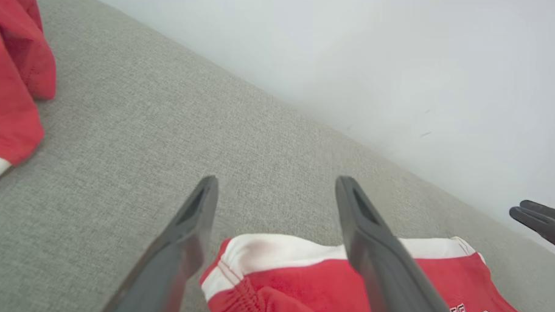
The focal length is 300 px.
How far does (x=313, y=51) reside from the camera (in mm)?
449

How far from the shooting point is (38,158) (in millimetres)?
166

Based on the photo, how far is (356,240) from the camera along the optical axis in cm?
8.1

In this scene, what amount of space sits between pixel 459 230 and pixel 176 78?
1.130ft

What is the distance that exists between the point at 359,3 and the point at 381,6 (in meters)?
0.029

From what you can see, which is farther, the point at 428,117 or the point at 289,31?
the point at 428,117

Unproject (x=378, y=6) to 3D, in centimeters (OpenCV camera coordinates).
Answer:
(13.6, -20.0, 39.9)

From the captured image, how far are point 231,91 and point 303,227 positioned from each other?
0.534 ft

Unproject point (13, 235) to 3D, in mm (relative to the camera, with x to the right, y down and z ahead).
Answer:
(-127, 38, 138)

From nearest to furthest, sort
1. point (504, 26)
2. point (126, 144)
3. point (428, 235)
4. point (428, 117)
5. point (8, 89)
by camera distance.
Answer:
point (8, 89), point (126, 144), point (428, 235), point (504, 26), point (428, 117)

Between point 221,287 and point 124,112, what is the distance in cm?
15.4

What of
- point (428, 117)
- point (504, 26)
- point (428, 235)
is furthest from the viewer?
point (428, 117)

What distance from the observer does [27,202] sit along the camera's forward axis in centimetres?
15.0

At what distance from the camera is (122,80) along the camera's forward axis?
23.7 centimetres

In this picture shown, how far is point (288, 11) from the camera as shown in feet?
1.371

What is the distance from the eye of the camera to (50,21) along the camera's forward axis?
0.819 feet

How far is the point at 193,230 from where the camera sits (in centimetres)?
7.9

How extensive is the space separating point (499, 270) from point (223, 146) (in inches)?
12.82

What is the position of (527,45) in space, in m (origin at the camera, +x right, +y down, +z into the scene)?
(0.344, -0.152, 0.403)

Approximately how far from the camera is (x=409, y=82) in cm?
46.1

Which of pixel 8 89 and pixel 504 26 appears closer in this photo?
pixel 8 89

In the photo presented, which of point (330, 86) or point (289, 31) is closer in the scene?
point (289, 31)

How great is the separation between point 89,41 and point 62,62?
43 mm
